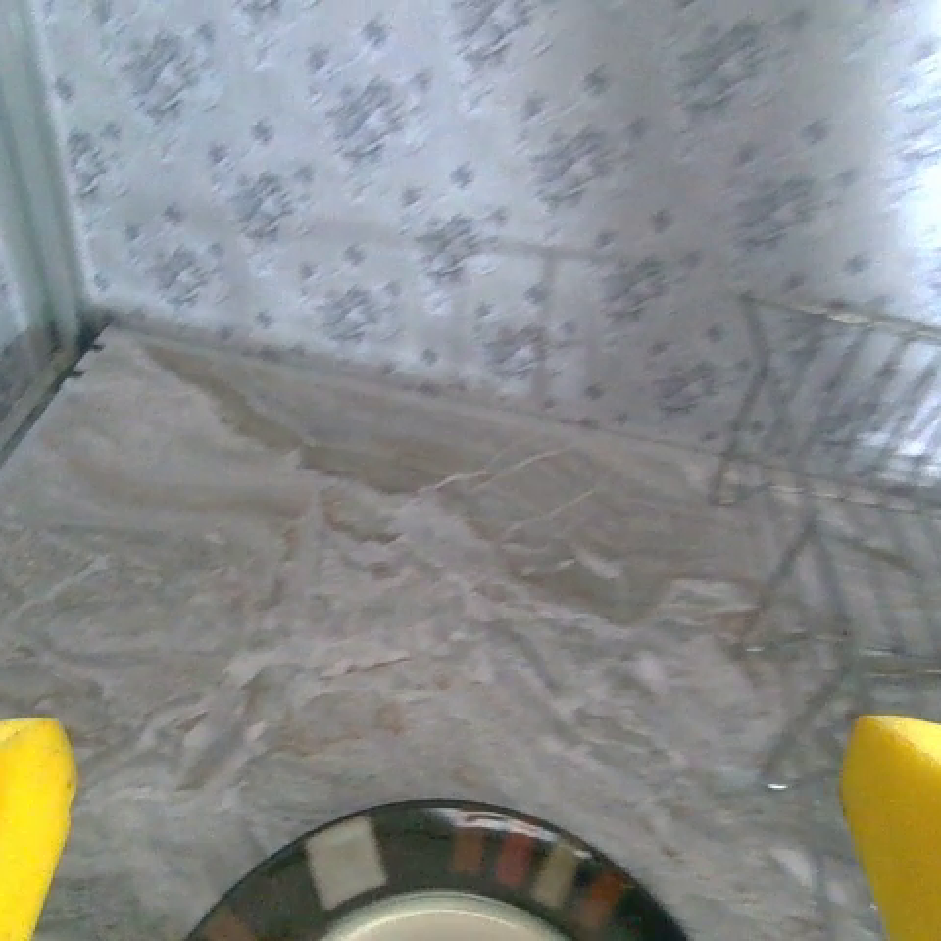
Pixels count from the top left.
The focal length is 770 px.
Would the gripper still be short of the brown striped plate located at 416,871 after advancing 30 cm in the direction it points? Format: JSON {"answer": false}
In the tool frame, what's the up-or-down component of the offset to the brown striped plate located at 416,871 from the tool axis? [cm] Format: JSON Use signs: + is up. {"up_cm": -20.1}
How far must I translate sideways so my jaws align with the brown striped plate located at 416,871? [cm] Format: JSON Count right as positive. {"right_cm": -1.4}
